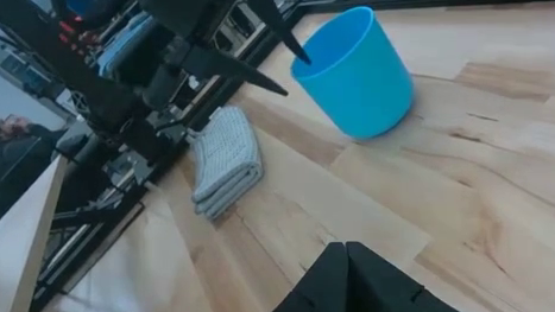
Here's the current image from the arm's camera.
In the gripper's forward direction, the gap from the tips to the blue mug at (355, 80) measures 23 centimetres.
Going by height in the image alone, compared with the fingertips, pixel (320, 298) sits lower.
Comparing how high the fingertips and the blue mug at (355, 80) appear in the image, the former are lower.
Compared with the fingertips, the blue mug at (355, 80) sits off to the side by 3 centimetres right.
